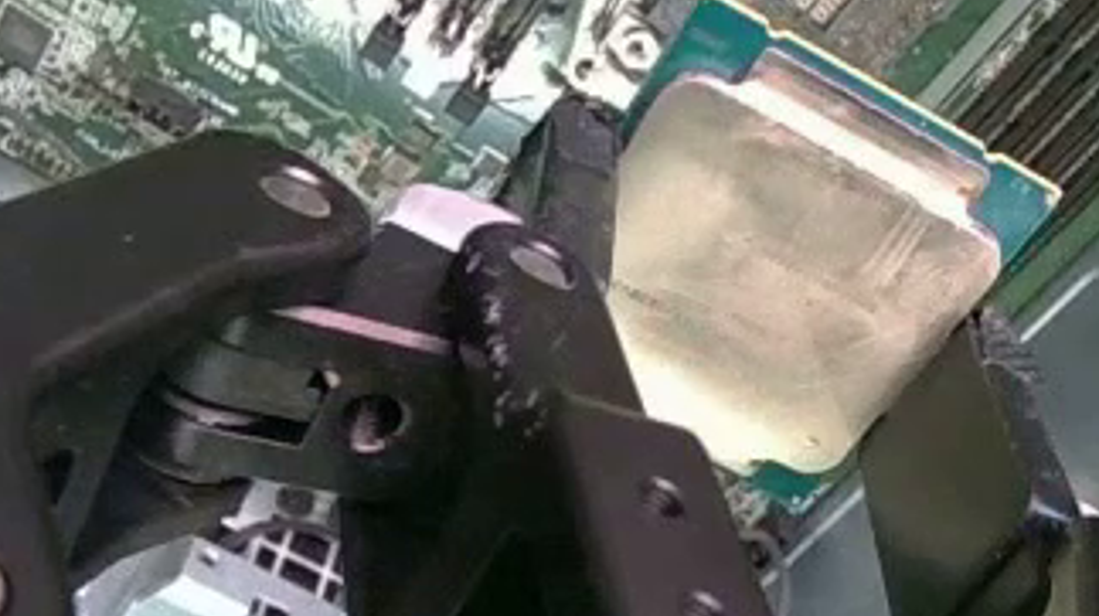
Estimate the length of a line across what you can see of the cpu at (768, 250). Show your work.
Real span ≈ 4.2 cm
Edge pixels: (621, 157), (932, 354)
Apparent span = √((932 - 621)² + (354 - 157)²) = 368 px
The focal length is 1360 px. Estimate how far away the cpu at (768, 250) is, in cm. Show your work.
Depth = focal length × real span / apparent span = 1360 × 4.2 / 368 = 15.5 cm
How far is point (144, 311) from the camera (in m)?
0.084
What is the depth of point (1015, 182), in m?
0.143
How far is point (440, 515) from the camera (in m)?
0.107
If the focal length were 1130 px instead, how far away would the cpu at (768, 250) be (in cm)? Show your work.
Depth = focal length × real span / apparent span = 1130 × 4.2 / 368 = 12.9 cm
